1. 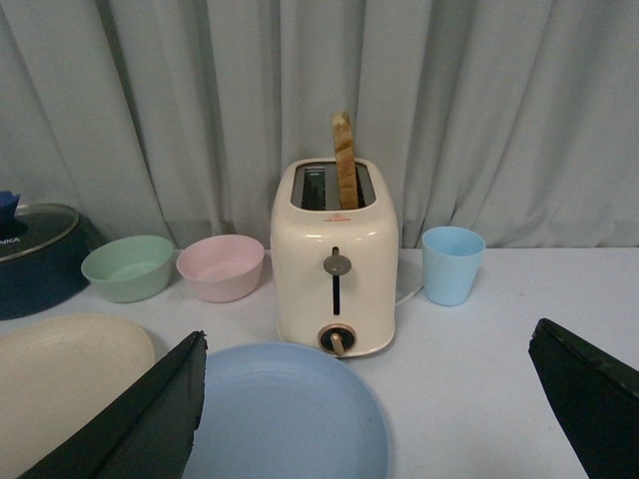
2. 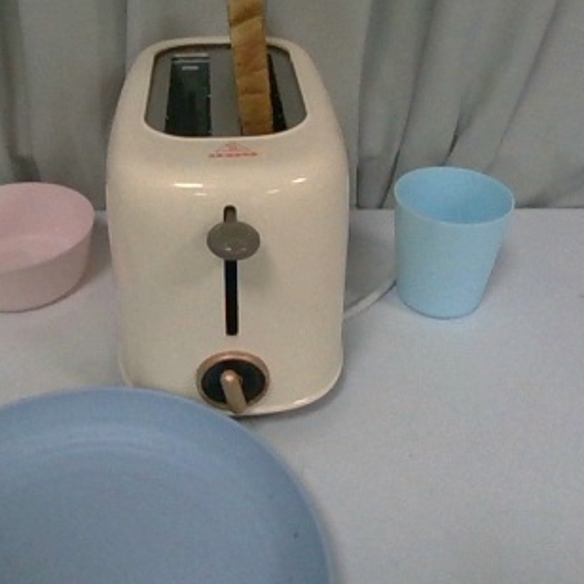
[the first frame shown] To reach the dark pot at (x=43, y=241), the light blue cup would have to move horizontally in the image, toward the left.
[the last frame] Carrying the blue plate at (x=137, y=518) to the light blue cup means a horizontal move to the right in the frame.
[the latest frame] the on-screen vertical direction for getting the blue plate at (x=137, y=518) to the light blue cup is up
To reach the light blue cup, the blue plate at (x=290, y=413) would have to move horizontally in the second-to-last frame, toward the right.
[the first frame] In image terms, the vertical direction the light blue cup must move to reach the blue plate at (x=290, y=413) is down.
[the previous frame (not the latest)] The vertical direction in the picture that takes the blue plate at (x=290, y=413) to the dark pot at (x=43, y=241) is up.
